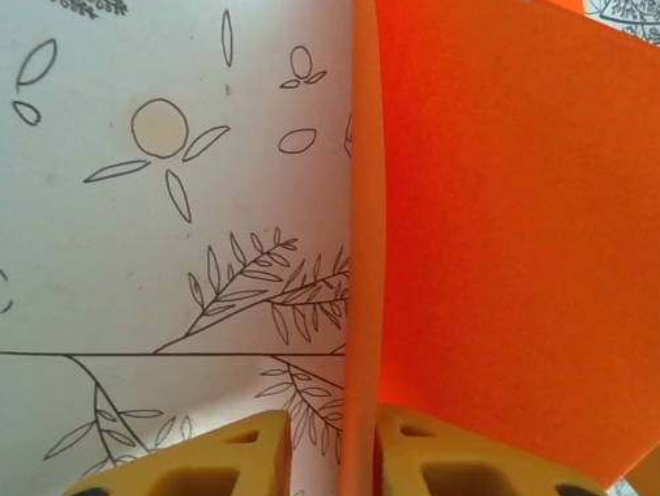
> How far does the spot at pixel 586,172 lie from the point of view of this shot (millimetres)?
95 millimetres.
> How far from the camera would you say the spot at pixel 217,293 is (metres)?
0.095 metres.
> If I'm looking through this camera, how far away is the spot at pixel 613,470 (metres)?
0.107 metres.
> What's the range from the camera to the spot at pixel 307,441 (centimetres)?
11.9 centimetres.
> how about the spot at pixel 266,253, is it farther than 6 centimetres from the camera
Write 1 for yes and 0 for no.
1
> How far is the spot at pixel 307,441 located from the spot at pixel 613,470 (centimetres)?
6.5 centimetres.
